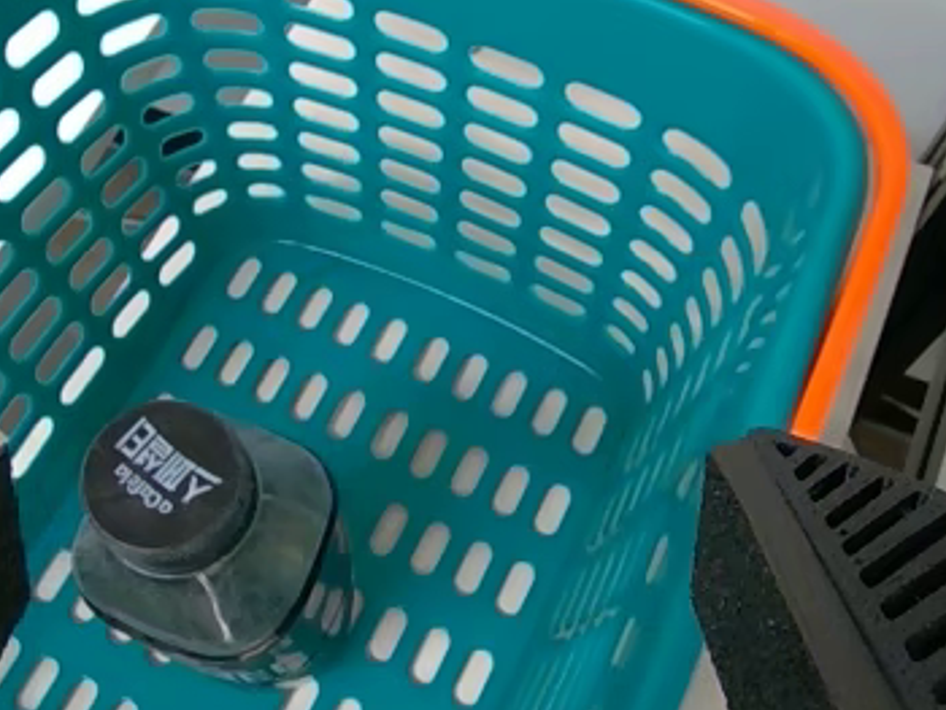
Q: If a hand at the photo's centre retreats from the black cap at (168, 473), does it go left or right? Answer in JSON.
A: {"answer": "right"}
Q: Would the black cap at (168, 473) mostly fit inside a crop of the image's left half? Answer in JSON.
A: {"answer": "yes"}
